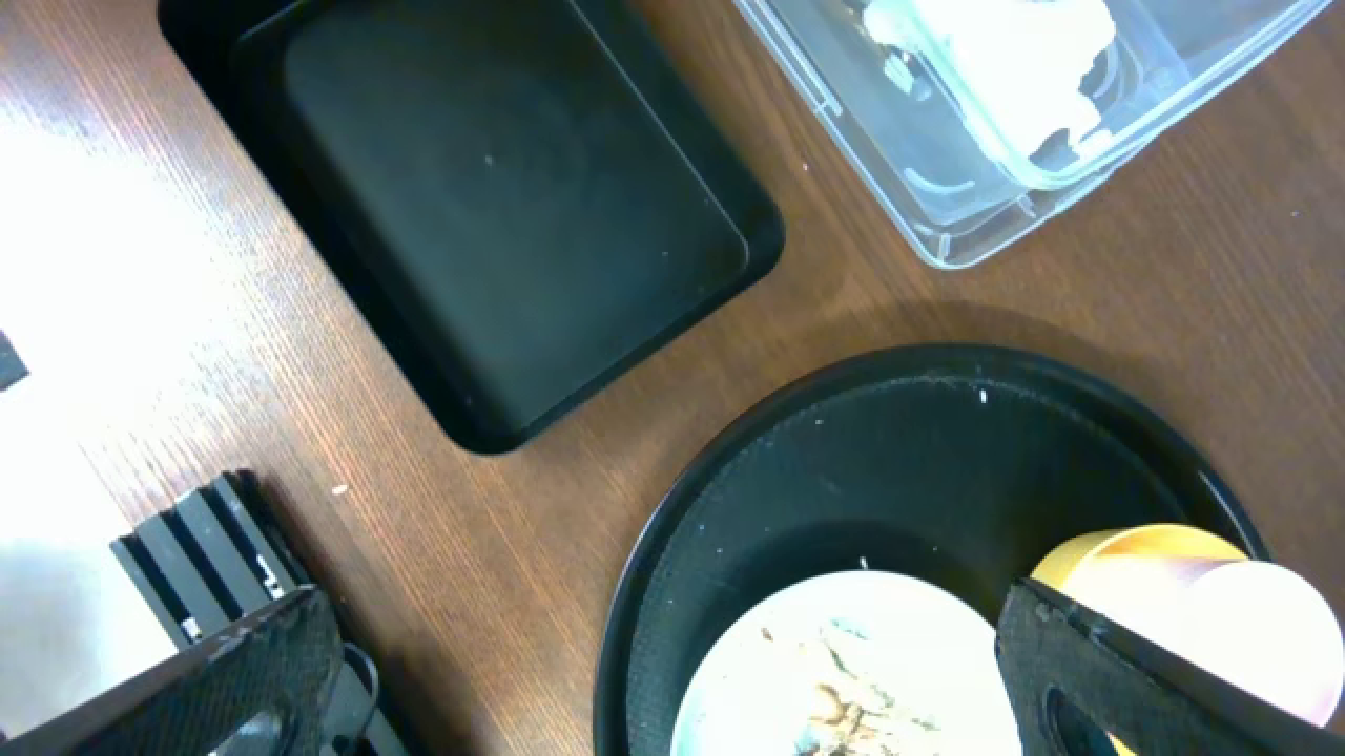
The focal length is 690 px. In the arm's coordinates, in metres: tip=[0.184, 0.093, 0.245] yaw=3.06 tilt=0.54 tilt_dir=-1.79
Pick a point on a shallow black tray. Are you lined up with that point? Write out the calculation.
Shallow black tray: pixel (936, 458)
Spot straight below the gripper: (629, 485)
Offset right in the image ≈ 0.163 m
Offset up in the image ≈ 0.015 m
Image right, in the arm's axes = (cos(yaw), sin(yaw)) = (cos(3.06), sin(3.06)) = (-0.997, 0.082)
Image up, in the arm's axes = (-sin(yaw), cos(yaw)) = (-0.082, -0.997)
Move = offset right × image right + offset up × image up = 0.163 × (-0.997, 0.082) + 0.015 × (-0.082, -0.997) = (-0.164, -0.002) m
Goal = tip + move = (0.184, 0.093) + (-0.164, -0.002) = (0.020, 0.091) m
Length of the move = √((-0.164)² + (-0.002)²) = 0.164 m
Lined up (within 0.02 m)? 0.164 ≥ 0.02, so no
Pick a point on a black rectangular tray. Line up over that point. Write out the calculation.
Black rectangular tray: pixel (530, 206)
Spot straight below the gripper: (629, 485)
Offset right in the image ≈ -0.055 m
Offset up in the image ≈ 0.144 m
Image right, in the arm's axes = (cos(yaw), sin(yaw)) = (cos(3.06), sin(3.06)) = (-0.997, 0.082)
Image up, in the arm's axes = (-sin(yaw), cos(yaw)) = (-0.082, -0.997)
Move = offset right × image right + offset up × image up = -0.055 × (-0.997, 0.082) + 0.144 × (-0.082, -0.997) = (0.043, -0.148) m
Goal = tip + move = (0.184, 0.093) + (0.043, -0.148) = (0.227, -0.055) m
Length of the move = √(0.043² + (-0.148)²) = 0.154 m
Already lined up (within 0.02 m)? 0.154 ≥ 0.02, so no
